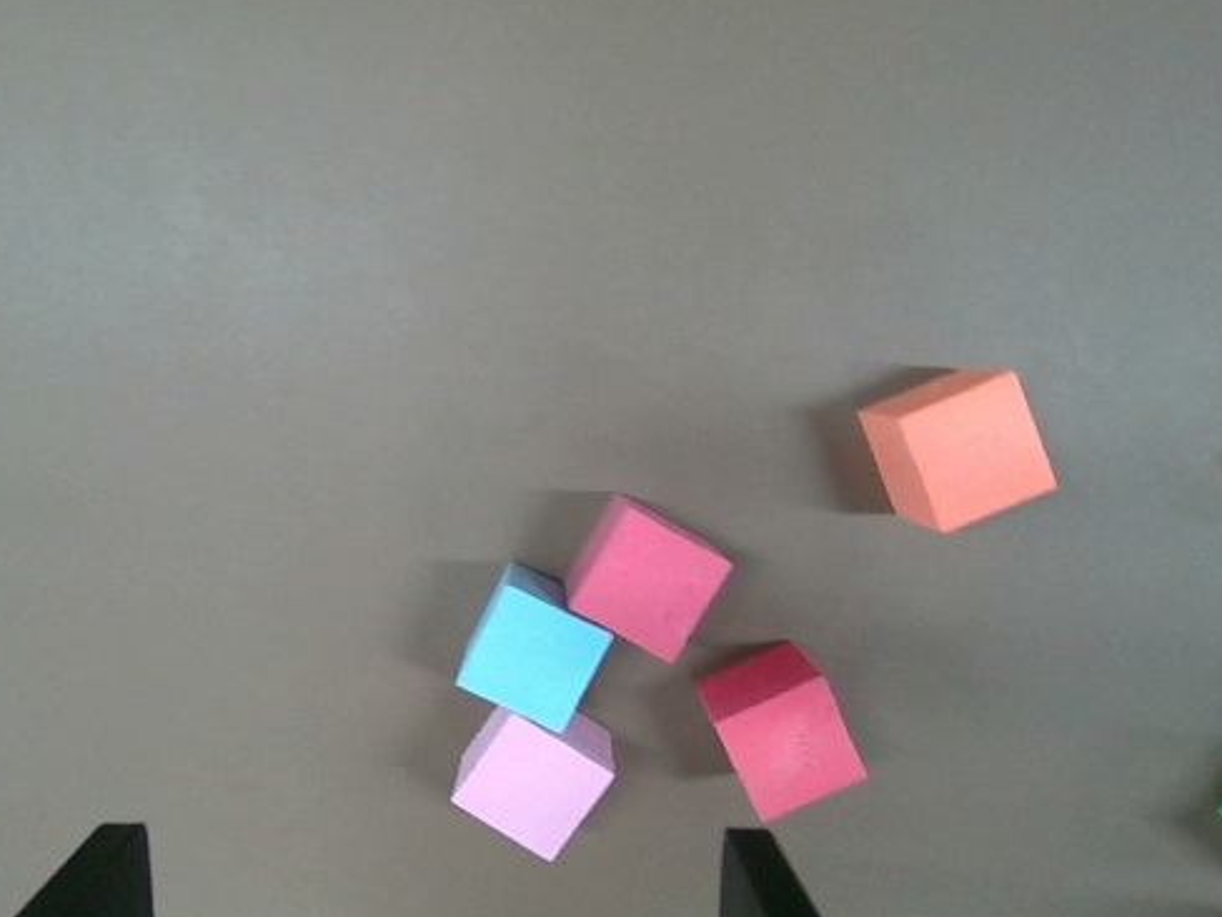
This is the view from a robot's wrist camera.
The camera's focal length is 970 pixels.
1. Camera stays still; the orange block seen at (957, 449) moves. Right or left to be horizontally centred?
Left.
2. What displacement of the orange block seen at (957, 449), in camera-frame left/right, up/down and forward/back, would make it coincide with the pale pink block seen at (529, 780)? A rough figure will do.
Left by 206 millimetres; down by 169 millimetres; forward by 37 millimetres.
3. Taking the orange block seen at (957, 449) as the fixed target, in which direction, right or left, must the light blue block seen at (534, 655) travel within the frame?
Right.
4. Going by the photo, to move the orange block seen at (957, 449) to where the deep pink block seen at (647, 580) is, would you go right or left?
Left.
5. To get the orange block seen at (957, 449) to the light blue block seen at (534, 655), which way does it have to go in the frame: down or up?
Down.
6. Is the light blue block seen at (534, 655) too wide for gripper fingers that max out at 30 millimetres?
Yes.
